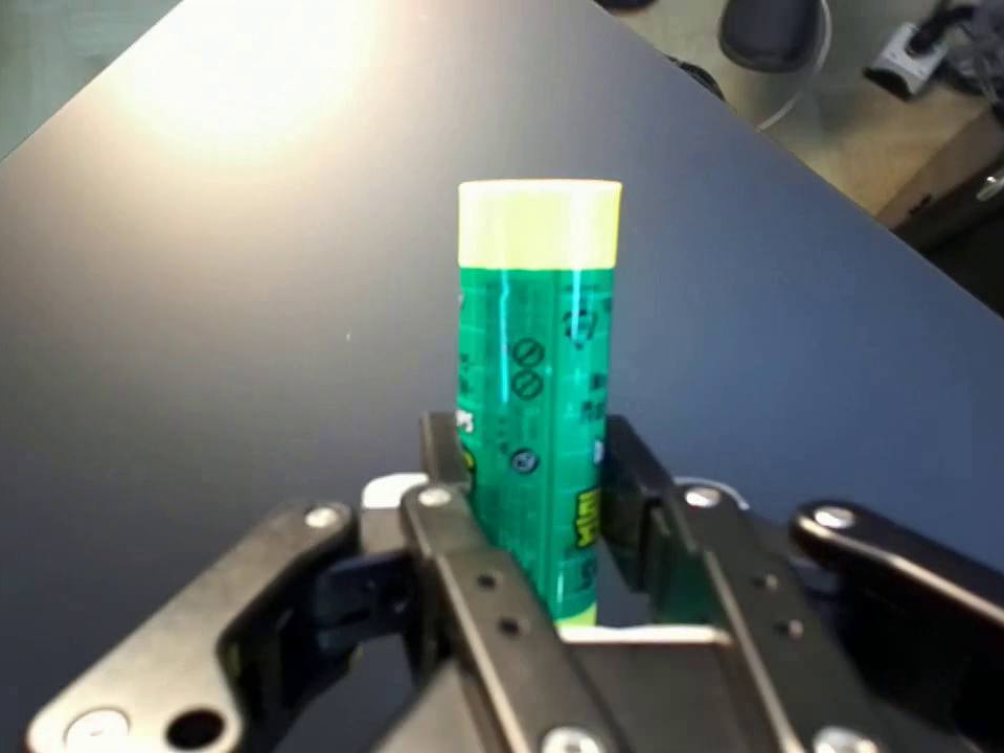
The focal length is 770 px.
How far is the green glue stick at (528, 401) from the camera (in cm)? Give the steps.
True size ≈ 2.9 cm
Edge pixels: (458, 401), (606, 403)
Size in pixels = √((606 − 458)² + (403 − 401)²) = 148 px
Distance from the camera = focal length × true size ÷ size in pixels = 770 × 2.9 ÷ 148 = 15.1 cm
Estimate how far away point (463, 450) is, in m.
0.150
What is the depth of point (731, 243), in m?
0.387
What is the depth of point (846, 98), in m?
1.329
